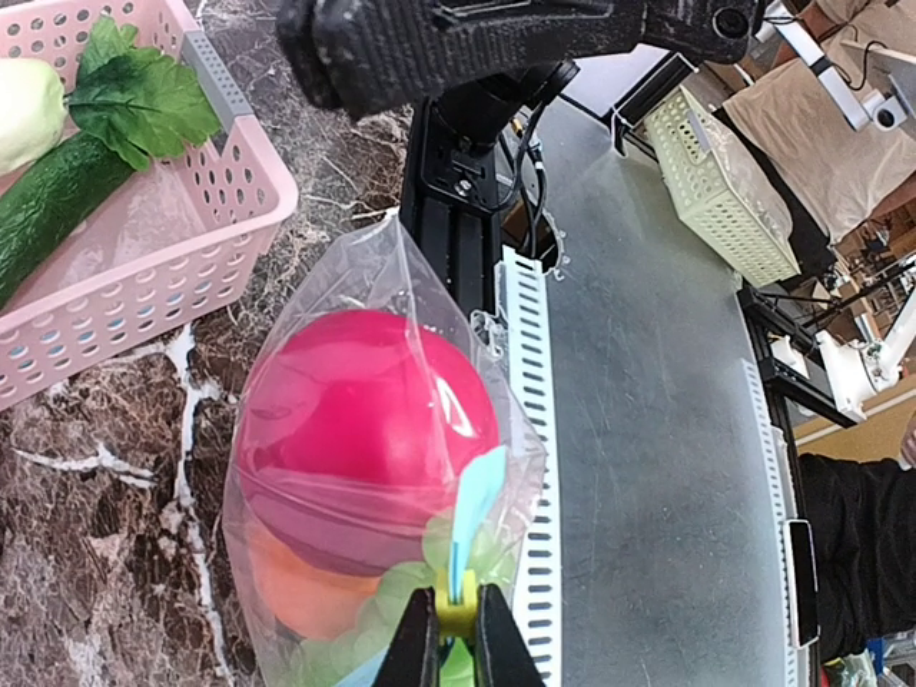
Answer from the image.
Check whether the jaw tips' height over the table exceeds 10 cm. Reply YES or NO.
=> YES
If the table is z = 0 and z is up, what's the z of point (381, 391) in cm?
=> ~14.4 cm
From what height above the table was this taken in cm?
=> ~23.8 cm
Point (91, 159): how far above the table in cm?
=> ~4.0 cm
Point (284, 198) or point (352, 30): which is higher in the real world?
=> point (352, 30)
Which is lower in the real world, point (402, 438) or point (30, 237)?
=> point (30, 237)
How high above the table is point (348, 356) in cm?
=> ~13.9 cm
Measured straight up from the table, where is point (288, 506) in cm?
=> ~12.0 cm
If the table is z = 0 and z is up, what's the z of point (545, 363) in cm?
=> ~0.0 cm
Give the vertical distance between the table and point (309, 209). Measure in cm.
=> ~0.0 cm
